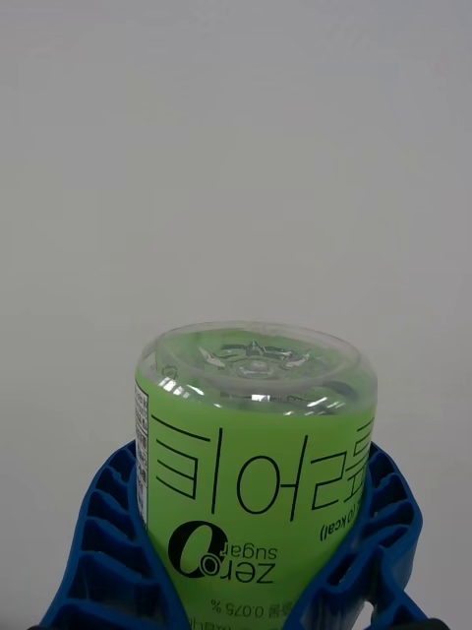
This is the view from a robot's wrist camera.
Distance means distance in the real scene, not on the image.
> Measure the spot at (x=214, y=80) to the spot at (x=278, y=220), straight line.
about 8.8 cm
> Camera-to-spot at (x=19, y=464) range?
about 24.2 cm
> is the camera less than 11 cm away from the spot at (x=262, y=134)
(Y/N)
N
